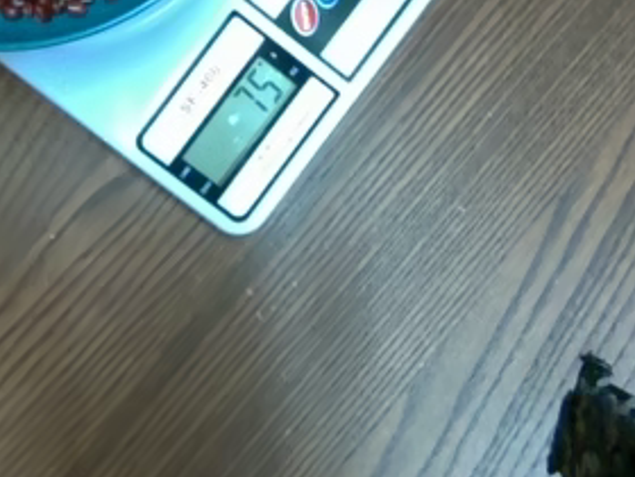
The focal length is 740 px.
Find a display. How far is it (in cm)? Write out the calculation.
Location: (261, 94)
Edge pixels: (201, 171), (278, 72)
Span in pixels = sqrt((278 - 201)**2 + (171 - 72)**2) = 125 px
True span ~ 5.1 cm
Distance from the camera = focal length * true span / span in pixels = 740 * 5.1 / 125 = 30.2 cm
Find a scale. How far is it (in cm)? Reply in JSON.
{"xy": [216, 89], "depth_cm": 29.8}
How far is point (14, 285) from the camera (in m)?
0.314
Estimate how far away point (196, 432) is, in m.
0.312
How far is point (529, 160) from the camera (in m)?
0.318
